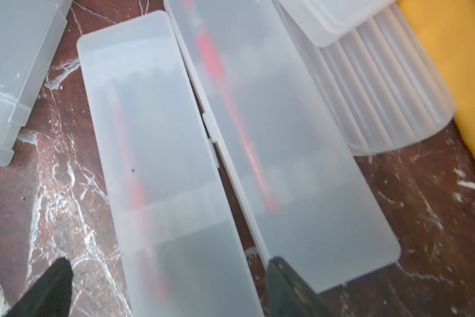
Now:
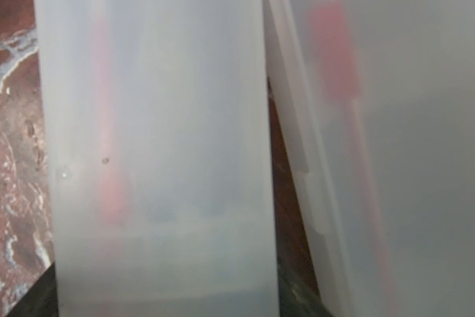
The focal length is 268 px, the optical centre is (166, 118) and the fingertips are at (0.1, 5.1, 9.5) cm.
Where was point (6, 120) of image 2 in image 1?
[58, 102]
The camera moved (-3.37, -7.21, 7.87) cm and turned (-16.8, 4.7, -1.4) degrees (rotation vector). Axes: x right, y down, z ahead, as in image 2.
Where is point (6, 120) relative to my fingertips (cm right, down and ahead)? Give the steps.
Match in image 1: (58, 102)
Lens distortion: small
With the camera's turn undone = (58, 102) rotated by (16.8, -4.7, 1.4) degrees = (25, 14)
Parallax in y = 14 − 120 = -106 px
Pixels from centre = 14 − 118 = -104 px
Depth = (focal length × move down − pixels from centre × move ahead) / parallax = (268 × (-7.21) − (-104) × 7.87) / (-106) = (-1932.28 − (-818.48)) / (-106) = -1113.8 / (-106) = 10.5 cm
Right of the camera = (x − centre x) × depth / focal length = (6 − 166) × 10.5 / 268 = -6.3 cm
Down from the camera = (y − centre y) × depth / focal length = (120 − 118) × 10.5 / 268 = 0.1 cm
Offset = (right, down, depth) − fingertips = (-6.3, 0.1, 10.5) − (0.1, 5.1, 9.5) = (-6.4, -5.0, 1.0) cm
If I closed now, would that point be between the fingertips? no
